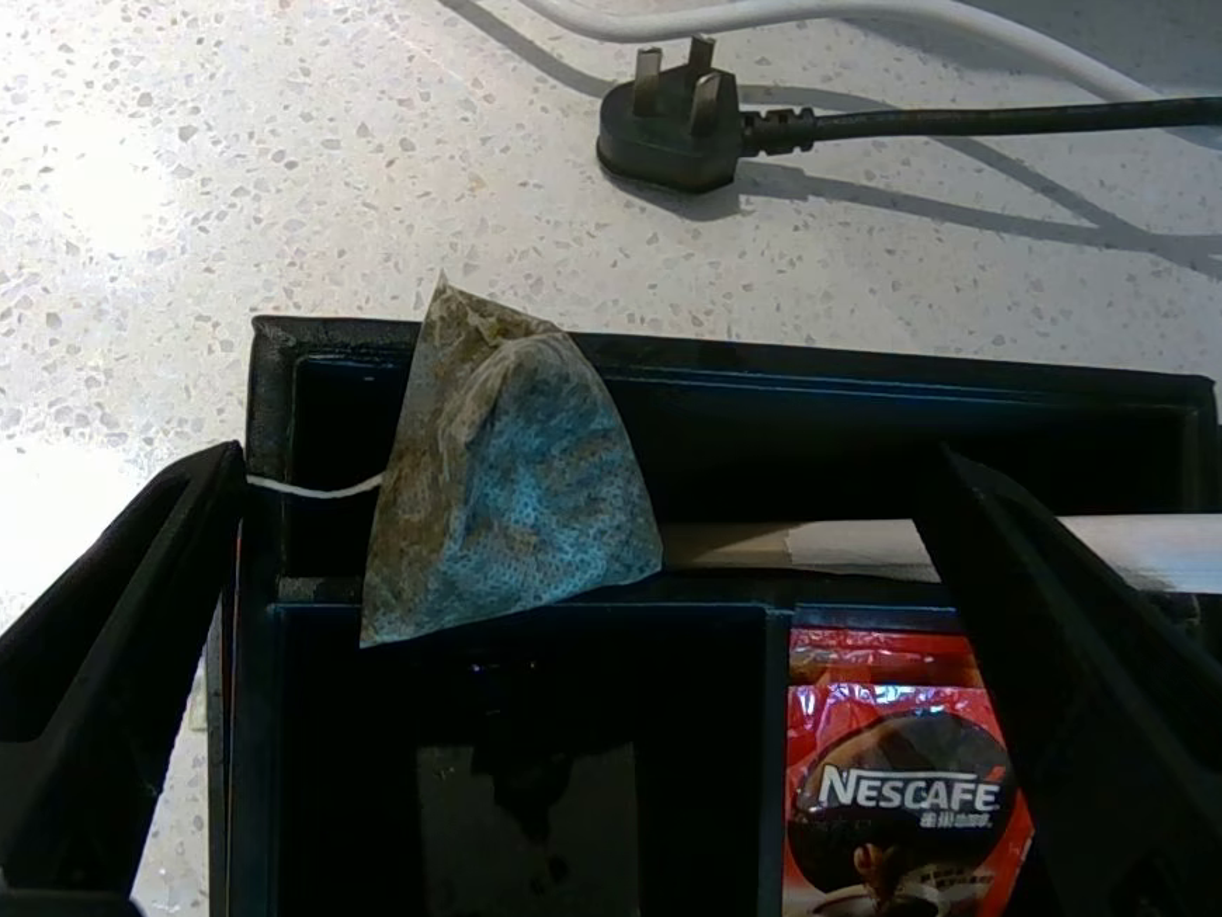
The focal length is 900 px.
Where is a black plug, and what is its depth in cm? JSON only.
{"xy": [670, 114], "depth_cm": 25.0}
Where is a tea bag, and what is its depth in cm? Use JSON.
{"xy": [514, 514], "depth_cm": 11.1}
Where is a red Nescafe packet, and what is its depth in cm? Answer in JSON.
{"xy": [908, 812], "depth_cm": 17.0}
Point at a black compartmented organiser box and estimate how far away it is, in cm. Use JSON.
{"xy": [783, 433], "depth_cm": 14.9}
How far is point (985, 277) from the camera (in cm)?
27.6
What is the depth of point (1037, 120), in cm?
24.7
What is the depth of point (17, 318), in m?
0.223
